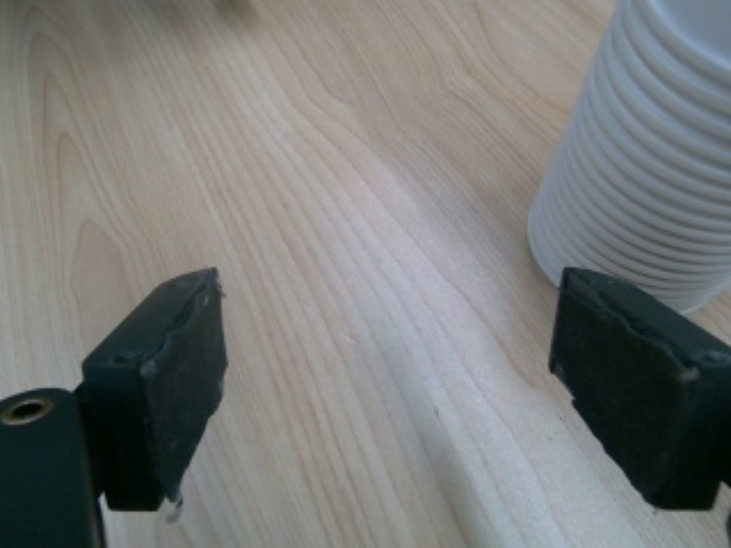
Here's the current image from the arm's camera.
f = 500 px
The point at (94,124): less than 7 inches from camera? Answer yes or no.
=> no
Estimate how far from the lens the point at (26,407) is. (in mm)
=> 66 millimetres
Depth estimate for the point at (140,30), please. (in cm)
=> 27.4 centimetres
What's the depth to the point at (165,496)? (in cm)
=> 7.1 centimetres
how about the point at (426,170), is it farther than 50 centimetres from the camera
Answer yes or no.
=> no
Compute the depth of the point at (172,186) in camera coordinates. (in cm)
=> 22.0 centimetres
